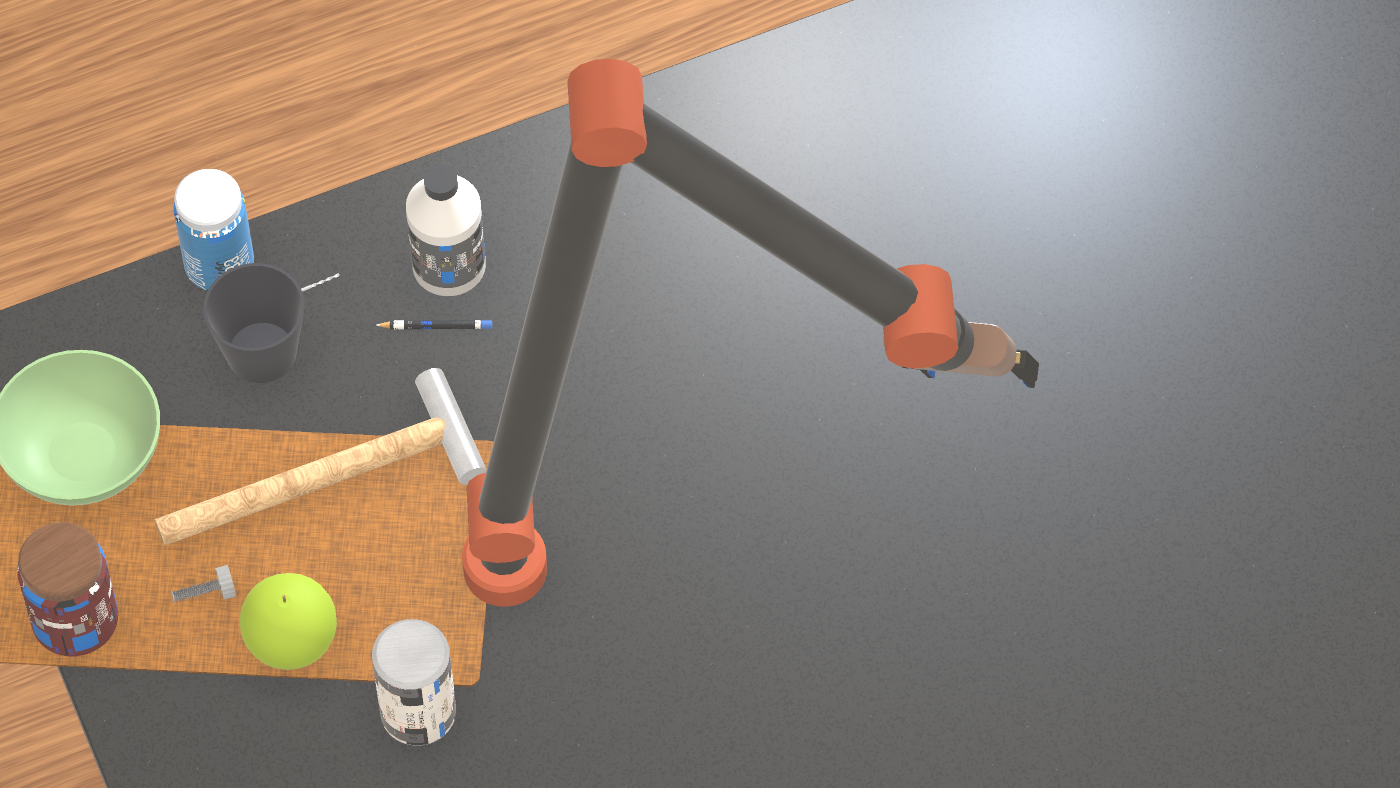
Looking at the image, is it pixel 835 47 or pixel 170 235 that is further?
pixel 170 235

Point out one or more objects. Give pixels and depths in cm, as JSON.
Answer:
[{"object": "jar", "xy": [67, 589], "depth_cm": 425.3}, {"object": "hammer", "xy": [342, 465], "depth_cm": 442.0}]

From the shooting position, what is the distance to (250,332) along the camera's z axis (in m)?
4.51

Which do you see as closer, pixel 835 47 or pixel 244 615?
pixel 244 615

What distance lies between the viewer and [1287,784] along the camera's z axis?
14.087ft

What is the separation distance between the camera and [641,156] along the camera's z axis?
3.74 metres

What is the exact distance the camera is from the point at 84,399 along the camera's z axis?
4468 mm

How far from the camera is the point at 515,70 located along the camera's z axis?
539.2 cm

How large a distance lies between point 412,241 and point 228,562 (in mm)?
337

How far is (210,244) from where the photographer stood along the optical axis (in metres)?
4.46

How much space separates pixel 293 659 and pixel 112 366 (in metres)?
0.34

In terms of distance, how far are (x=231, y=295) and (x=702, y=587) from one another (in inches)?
19.86

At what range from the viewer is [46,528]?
4282 millimetres

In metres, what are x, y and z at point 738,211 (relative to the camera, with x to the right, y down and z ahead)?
(0.029, -0.139, 3.770)

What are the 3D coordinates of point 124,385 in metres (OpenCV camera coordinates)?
(-0.516, -0.008, 4.453)

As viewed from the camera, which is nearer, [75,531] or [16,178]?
[75,531]

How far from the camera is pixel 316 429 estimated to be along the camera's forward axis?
4.47m

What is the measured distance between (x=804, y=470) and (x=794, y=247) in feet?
2.23
